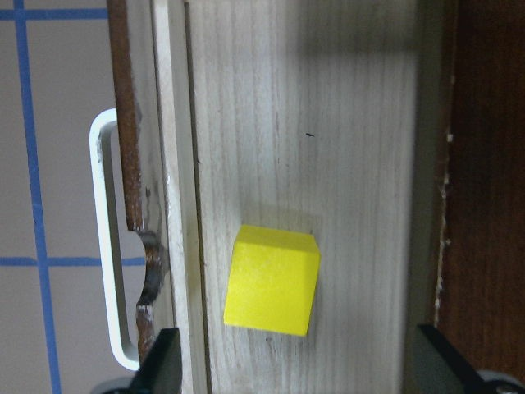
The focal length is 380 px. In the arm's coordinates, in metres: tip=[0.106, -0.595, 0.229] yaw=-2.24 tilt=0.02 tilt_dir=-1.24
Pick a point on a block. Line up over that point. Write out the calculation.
Block: pixel (274, 270)
Going straight down, the gripper lands at: (286, 292)
Error right in the image ~ -0.007 m
Error up in the image ~ 0.014 m
Image right, in the arm's axes = (cos(yaw), sin(yaw)) = (cos(-2.24), sin(-2.24)) = (-0.620, -0.784)
Image up, in the arm's axes = (-sin(yaw), cos(yaw)) = (0.784, -0.620)
Move = error right * image right + error up * image up = -0.007 * (-0.620, -0.784) + 0.014 * (0.784, -0.620) = (0.015, -0.003) m
Target = tip + move = (0.106, -0.595) + (0.015, -0.003) = (0.121, -0.598) m
Distance to move = sqrt(0.015**2 + (-0.003)**2) = 0.015 m
Already lined up (within 0.02 m)? 0.015 < 0.02, so yes
